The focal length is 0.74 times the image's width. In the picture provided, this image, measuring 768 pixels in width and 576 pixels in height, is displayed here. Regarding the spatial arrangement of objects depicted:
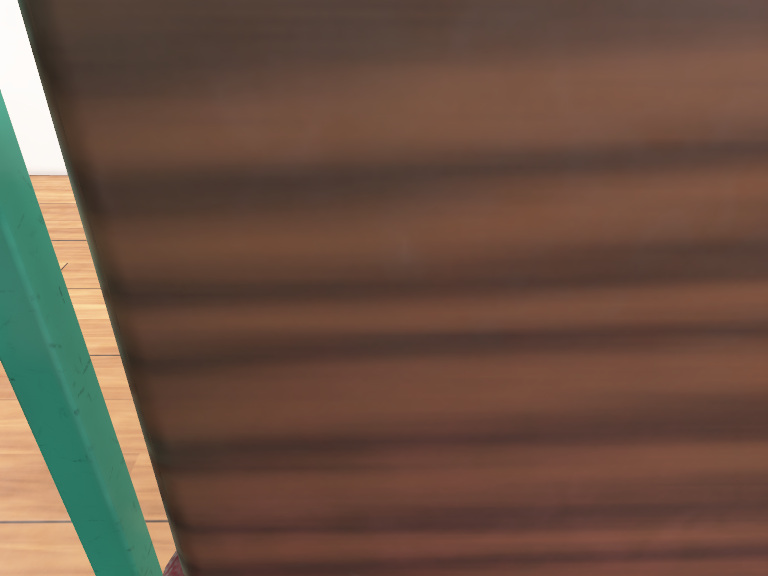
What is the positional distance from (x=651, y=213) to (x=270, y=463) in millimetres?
203

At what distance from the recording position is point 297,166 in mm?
202

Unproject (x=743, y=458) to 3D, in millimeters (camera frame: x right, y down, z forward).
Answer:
(177, 84, 282)

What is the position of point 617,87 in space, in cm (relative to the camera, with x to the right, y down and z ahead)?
(7.7, -6.6, 18.9)

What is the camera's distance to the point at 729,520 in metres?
0.307

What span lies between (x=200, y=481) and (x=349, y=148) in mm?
186

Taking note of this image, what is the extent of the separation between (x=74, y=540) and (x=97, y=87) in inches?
35.42

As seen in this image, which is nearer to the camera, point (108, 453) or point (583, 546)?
point (583, 546)

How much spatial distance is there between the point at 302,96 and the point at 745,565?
35.1 cm

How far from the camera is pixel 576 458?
280mm

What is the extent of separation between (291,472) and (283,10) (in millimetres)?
206

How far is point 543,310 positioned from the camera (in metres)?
0.235

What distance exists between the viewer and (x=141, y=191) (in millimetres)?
206

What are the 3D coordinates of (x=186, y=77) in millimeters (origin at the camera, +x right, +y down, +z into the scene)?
(-64, -68, 186)

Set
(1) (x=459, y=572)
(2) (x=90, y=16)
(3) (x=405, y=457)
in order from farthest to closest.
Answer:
(1) (x=459, y=572), (3) (x=405, y=457), (2) (x=90, y=16)

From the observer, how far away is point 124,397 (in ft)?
3.744

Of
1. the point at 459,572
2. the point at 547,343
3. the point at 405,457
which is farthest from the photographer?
the point at 459,572

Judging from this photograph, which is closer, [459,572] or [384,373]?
[384,373]

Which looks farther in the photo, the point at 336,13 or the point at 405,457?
the point at 405,457

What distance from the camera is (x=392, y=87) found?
0.188m

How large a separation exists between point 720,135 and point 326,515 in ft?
0.812

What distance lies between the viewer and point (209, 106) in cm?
19.1

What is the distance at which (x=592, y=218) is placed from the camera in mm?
214
